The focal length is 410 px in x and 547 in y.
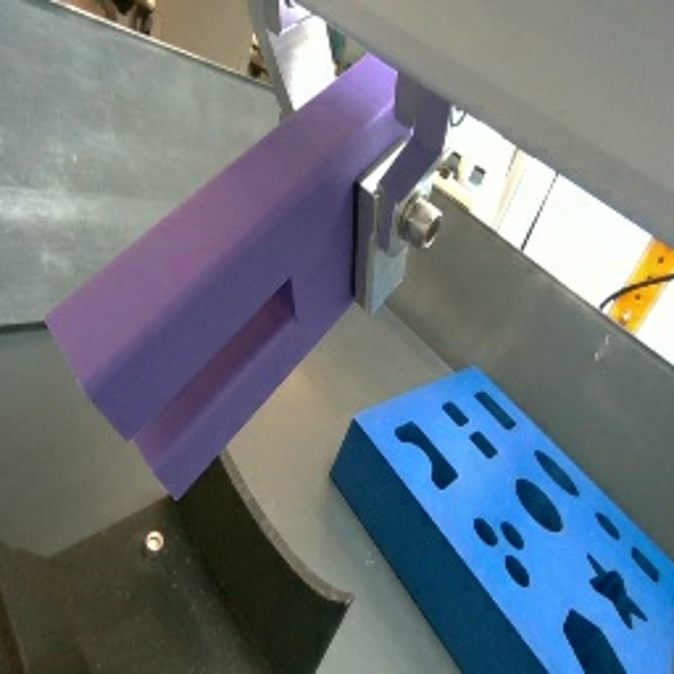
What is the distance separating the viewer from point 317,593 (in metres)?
0.187

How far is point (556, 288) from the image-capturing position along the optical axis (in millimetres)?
511

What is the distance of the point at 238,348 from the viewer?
13.7 centimetres

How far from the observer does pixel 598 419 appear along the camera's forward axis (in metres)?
0.482

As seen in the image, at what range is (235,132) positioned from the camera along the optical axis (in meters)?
0.484

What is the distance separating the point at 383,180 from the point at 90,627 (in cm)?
20.3

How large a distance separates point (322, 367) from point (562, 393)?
30.2 cm

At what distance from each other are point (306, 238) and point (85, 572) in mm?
182

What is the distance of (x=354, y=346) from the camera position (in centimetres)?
50.6

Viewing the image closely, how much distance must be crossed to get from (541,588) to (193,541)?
228 millimetres

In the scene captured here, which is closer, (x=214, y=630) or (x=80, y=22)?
(x=214, y=630)

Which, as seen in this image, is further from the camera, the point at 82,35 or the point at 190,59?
the point at 190,59

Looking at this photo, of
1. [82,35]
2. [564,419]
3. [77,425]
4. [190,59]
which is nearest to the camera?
[77,425]

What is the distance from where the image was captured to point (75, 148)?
1.131 feet

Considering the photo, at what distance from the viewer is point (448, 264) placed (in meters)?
0.586

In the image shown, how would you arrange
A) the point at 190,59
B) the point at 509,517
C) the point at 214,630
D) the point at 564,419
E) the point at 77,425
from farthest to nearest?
the point at 564,419
the point at 190,59
the point at 509,517
the point at 77,425
the point at 214,630

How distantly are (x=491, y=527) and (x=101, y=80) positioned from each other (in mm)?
435

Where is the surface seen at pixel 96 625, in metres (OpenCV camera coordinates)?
(-0.112, 0.104, 0.196)

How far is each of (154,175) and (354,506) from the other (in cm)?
29.8

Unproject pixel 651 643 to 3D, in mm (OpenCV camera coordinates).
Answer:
(224, 160, 284)

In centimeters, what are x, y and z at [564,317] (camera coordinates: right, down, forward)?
(29.2, -1.8, 50.6)

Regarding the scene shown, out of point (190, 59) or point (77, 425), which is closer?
point (77, 425)

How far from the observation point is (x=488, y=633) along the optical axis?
25.4cm
